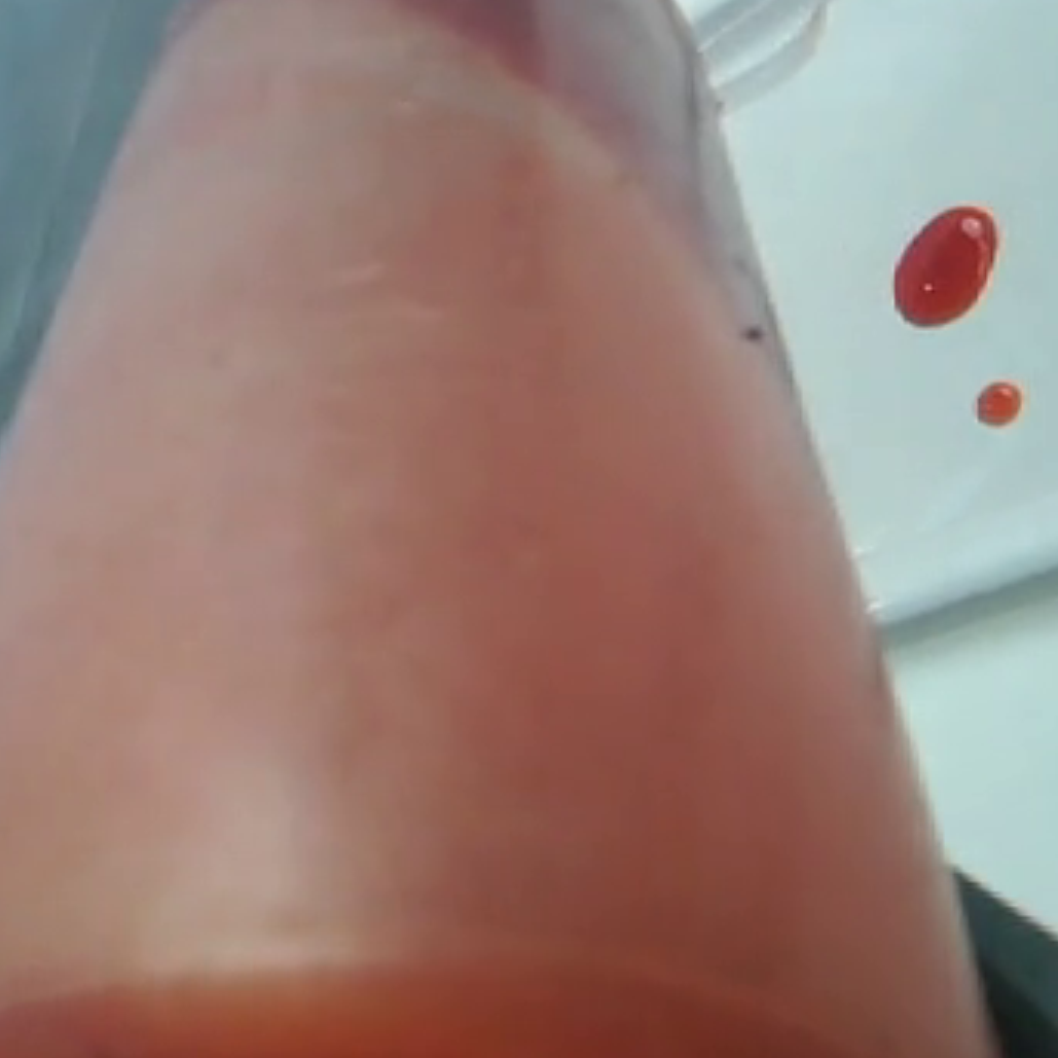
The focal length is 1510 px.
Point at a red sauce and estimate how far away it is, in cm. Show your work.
Pixel: (945, 266)
Opposite edges: (917, 325), (974, 209)
Span in pixels = √((974 − 917)² + (325 − 209)²) = 129 px
Physical span ≈ 3.2 cm
Depth = focal length × physical span ÷ span in pixels = 1510 × 3.2 ÷ 129 = 37.5 cm
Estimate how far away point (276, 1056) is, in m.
0.067
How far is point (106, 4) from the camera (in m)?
1.051
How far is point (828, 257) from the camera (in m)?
0.424
